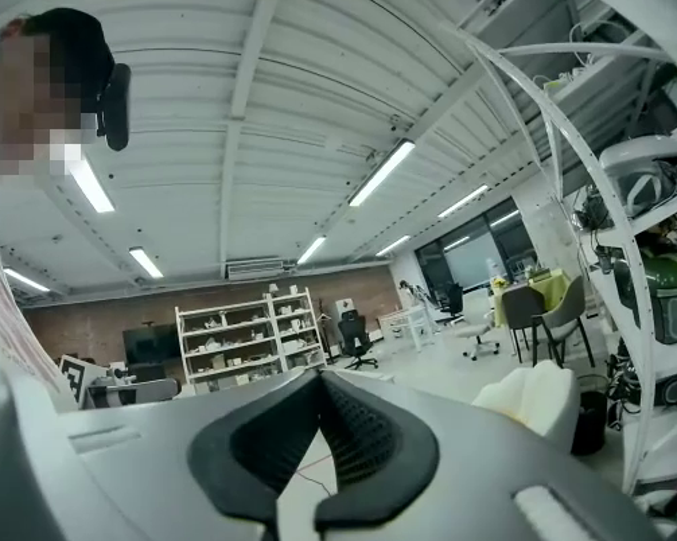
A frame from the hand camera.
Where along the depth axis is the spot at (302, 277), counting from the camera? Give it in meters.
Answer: Approximately 5.49 meters.
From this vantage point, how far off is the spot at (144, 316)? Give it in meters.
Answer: It's 3.44 meters away.
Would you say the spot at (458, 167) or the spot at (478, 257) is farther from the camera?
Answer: The farther one is the spot at (478, 257).
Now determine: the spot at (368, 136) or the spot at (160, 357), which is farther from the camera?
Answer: The spot at (160, 357).
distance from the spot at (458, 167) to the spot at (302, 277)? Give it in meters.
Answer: My estimate is 4.43 meters.
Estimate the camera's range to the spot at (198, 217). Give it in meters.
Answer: It's 2.52 meters away.
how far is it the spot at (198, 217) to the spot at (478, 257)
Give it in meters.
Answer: Best guess: 6.23 meters.
